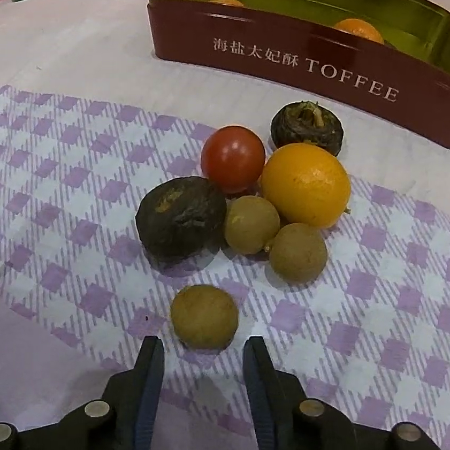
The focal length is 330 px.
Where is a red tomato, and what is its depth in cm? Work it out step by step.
Pixel: (231, 158)
Edges: (202, 148), (261, 173)
Size in pixels = √((261 − 202)² + (173 − 148)²) = 64 px
True size ≈ 2.8 cm
Depth = focal length × true size / size in pixels = 330 × 2.8 / 64 = 14.4 cm
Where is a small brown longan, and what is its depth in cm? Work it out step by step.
Pixel: (204, 315)
Edges: (170, 317), (238, 317)
Size in pixels = 238 − 170 = 68 px
True size ≈ 2.5 cm
Depth = focal length × true size / size in pixels = 330 × 2.5 / 68 = 12.1 cm
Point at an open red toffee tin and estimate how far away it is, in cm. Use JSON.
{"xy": [311, 58], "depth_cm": 16.4}
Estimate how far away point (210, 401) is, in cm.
12.1
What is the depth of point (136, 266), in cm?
14.5
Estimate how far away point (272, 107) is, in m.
0.18
